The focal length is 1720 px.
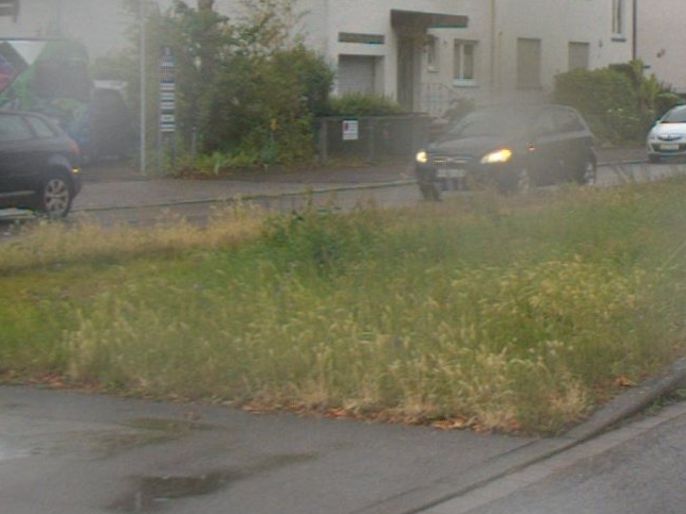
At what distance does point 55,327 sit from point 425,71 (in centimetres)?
3794

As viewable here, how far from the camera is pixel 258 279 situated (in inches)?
436

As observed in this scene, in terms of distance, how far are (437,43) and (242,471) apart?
129 ft

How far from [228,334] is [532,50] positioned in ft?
147

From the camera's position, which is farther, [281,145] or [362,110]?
[362,110]

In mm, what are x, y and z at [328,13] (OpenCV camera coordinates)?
(-359, -5747, 42587)

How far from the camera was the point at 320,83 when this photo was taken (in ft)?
134

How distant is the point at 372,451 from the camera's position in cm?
739

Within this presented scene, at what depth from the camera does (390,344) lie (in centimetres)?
837

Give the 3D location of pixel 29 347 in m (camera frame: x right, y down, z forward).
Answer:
(-1.65, 0.45, 9.42)

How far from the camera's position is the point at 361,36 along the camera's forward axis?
144 feet

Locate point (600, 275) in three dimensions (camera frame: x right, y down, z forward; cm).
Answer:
(163, 12, 1086)

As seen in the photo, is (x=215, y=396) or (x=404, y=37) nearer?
(x=215, y=396)

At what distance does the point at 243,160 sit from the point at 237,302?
2552 cm

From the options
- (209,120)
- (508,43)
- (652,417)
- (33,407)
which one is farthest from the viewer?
(508,43)

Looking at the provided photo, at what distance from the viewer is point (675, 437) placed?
7896 mm

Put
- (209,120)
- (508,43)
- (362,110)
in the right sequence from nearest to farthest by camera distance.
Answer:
1. (209,120)
2. (362,110)
3. (508,43)

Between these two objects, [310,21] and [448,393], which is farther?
[310,21]

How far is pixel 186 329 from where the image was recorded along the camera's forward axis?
9.30m

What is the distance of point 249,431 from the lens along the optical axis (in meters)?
8.02

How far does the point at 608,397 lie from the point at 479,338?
2.40 ft

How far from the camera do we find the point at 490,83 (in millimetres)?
50253

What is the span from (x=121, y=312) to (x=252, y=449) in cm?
221
